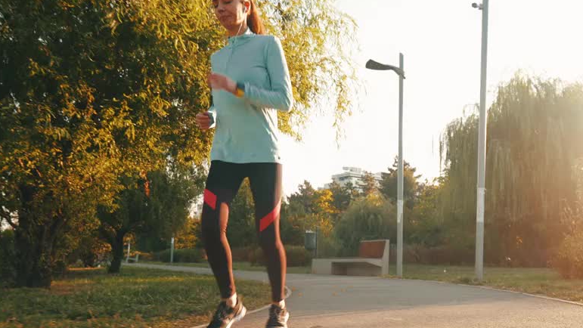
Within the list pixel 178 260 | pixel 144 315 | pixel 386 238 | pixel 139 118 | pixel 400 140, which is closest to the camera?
pixel 144 315

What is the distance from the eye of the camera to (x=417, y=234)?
96.7ft

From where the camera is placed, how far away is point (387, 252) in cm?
1954

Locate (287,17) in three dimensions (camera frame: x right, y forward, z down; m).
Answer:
(-0.03, 9.47, -2.25)

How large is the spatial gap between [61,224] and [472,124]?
16.3 m

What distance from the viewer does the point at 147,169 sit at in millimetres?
10486

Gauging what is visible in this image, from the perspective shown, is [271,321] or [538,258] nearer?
[271,321]

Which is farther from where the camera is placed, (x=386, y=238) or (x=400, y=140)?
(x=386, y=238)

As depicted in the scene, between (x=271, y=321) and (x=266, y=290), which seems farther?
(x=266, y=290)

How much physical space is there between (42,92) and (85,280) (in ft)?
22.1

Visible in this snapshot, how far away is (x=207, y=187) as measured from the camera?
417cm

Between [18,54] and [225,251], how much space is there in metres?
4.08

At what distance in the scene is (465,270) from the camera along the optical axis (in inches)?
774

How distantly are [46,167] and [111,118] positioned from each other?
131cm

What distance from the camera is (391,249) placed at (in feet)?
91.0

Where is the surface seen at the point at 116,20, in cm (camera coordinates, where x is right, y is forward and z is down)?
(-174, 644, -143)

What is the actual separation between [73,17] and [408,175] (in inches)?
2522

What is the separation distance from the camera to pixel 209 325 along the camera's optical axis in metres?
4.05

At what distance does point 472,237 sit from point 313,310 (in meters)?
19.7

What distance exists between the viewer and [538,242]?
22.1 meters

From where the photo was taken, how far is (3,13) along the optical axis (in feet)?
20.8

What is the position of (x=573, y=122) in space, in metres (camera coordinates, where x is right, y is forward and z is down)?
(10.26, 20.97, -1.56)

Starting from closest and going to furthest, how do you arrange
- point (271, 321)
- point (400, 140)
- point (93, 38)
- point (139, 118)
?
point (271, 321) < point (93, 38) < point (139, 118) < point (400, 140)
